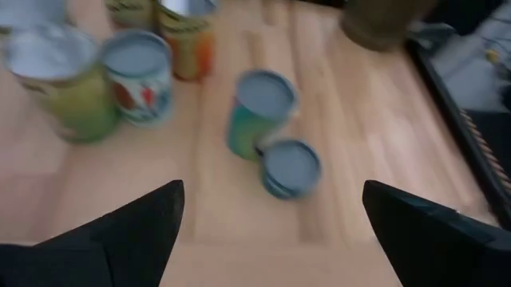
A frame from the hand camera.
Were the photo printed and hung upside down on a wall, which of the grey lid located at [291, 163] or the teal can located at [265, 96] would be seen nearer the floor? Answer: the teal can
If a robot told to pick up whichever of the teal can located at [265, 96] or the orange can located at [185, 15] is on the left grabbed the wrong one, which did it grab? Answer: the teal can
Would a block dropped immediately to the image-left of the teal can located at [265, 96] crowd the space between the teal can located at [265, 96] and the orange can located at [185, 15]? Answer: yes
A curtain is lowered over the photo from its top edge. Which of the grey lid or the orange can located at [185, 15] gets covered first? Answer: the orange can
